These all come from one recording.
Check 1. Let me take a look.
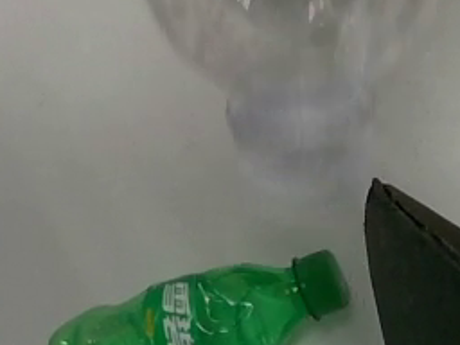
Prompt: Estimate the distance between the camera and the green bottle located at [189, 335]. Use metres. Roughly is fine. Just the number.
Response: 0.34

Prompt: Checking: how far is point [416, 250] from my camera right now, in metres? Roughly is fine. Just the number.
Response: 0.12

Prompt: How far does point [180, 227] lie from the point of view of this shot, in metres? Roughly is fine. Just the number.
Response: 0.43

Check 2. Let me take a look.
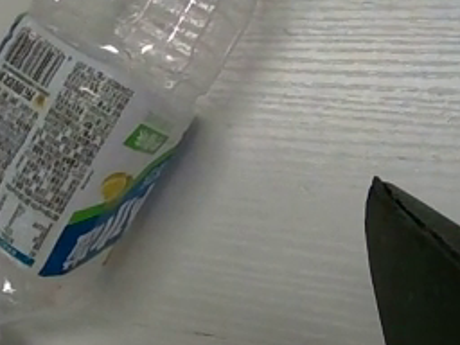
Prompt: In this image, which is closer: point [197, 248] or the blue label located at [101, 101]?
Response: blue label located at [101, 101]

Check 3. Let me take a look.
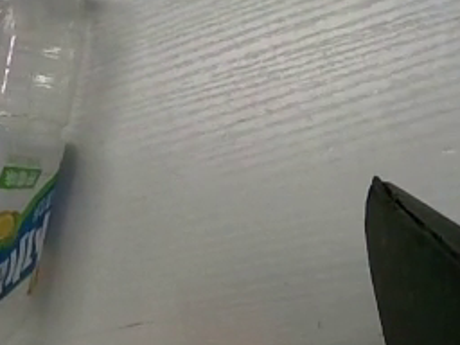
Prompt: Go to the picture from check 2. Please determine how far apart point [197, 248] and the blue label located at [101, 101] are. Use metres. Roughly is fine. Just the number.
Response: 0.08

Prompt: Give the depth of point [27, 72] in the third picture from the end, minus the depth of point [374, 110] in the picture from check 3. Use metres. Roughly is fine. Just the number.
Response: 0.27

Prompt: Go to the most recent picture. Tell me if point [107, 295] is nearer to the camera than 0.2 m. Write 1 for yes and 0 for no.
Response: 0

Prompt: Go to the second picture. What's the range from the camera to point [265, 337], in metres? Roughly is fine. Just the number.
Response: 0.27

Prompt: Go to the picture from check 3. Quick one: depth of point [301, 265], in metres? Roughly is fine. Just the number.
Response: 0.29

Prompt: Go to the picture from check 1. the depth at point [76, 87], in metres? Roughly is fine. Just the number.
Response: 0.52

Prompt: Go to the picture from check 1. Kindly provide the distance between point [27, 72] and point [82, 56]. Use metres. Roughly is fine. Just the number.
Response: 0.05

